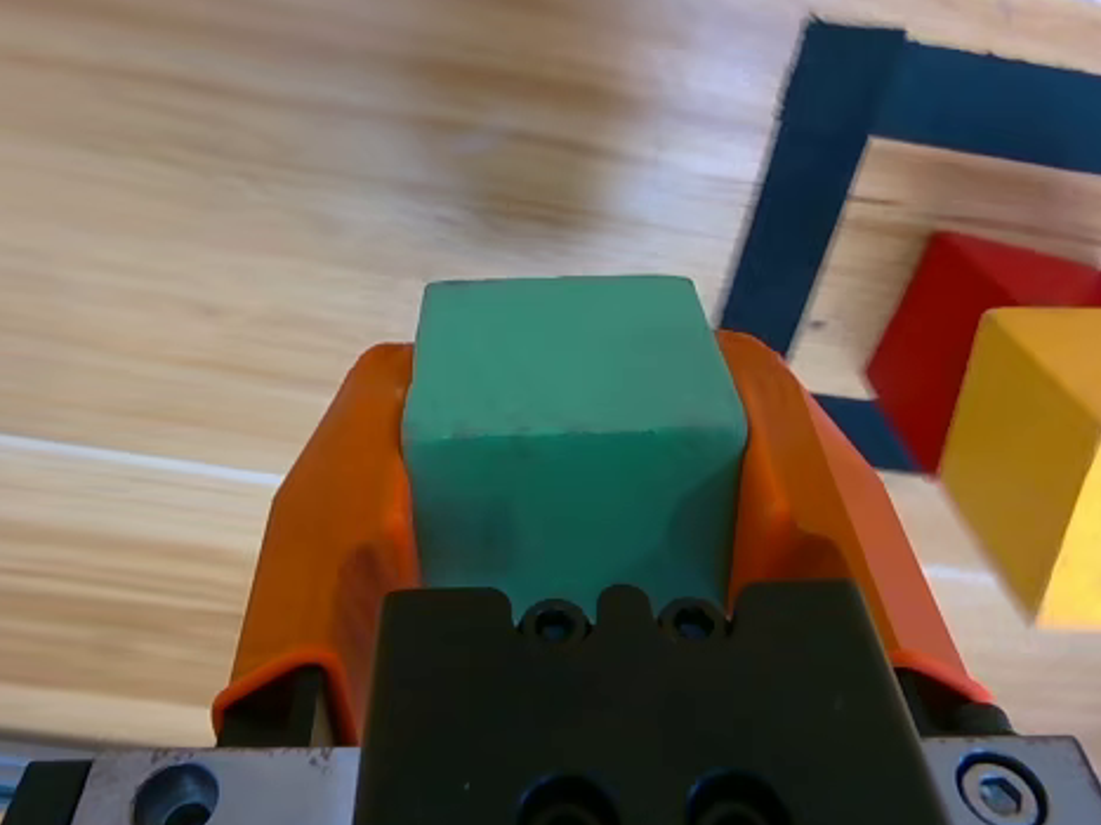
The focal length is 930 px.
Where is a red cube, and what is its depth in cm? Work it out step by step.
Location: (925, 333)
Edges: (874, 400), (1055, 257)
Apparent size = √((1055 − 874)² + (400 − 257)²) = 231 px
Real size ≈ 4.9 cm
Depth = focal length × real size / apparent size = 930 × 4.9 / 231 = 19.7 cm
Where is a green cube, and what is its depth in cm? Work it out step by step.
Location: (569, 434)
Edges: (404, 450), (743, 443)
Apparent size = √((743 − 404)² + (450 − 443)²) = 339 px
Real size ≈ 4.2 cm
Depth = focal length × real size / apparent size = 930 × 4.2 / 339 = 11.5 cm
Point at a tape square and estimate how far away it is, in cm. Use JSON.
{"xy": [1000, 123], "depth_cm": 19.0}
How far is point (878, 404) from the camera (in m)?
0.222
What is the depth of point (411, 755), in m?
0.067
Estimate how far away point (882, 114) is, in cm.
18.9
